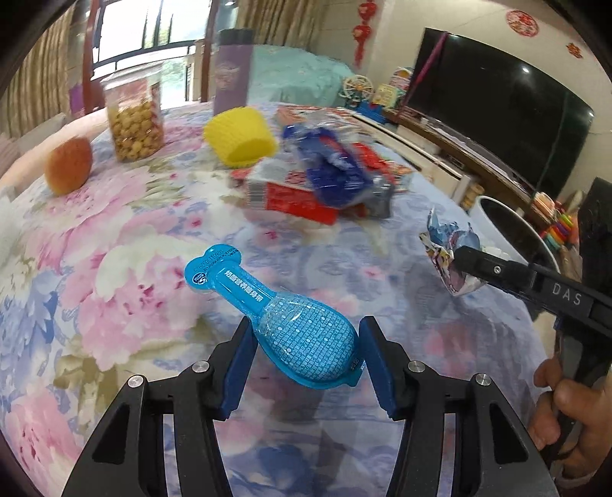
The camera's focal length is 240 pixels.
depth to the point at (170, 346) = 11.4cm
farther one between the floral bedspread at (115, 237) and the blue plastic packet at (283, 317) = the floral bedspread
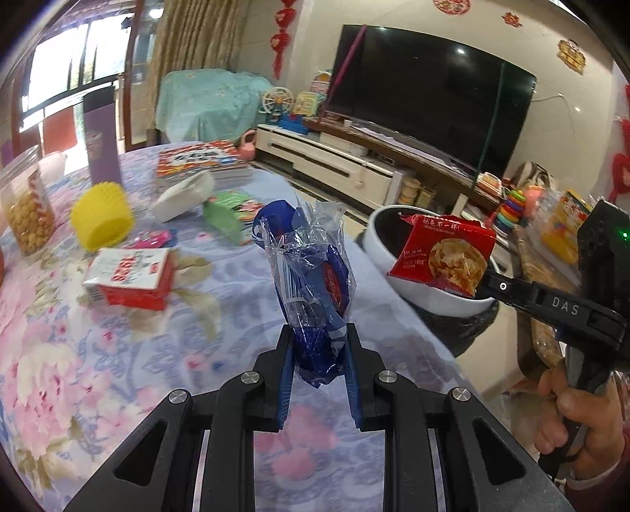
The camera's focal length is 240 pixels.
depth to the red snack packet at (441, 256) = 15.5cm
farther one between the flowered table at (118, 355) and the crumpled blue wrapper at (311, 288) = the flowered table
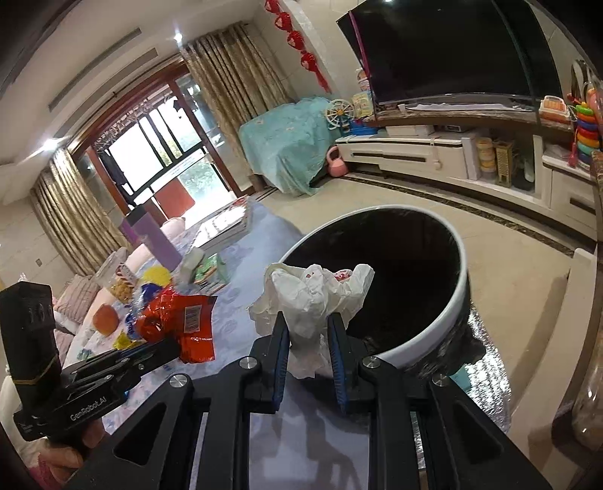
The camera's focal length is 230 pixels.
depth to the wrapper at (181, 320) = 15.2cm
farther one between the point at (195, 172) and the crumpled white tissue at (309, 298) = the point at (195, 172)
